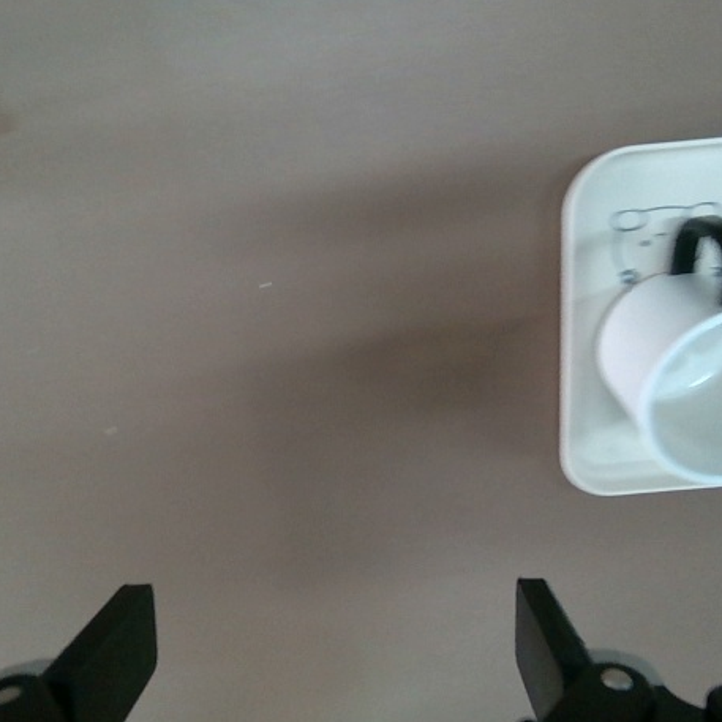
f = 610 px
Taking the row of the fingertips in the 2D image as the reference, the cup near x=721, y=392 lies above it.
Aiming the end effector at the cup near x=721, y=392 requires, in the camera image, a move up.
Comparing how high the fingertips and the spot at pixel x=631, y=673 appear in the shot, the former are higher.
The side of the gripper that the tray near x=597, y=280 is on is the right.
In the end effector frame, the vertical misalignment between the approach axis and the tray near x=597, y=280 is 9 cm up.
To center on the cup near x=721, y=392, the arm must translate right.
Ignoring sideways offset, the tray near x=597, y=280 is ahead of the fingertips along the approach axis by 20 cm.
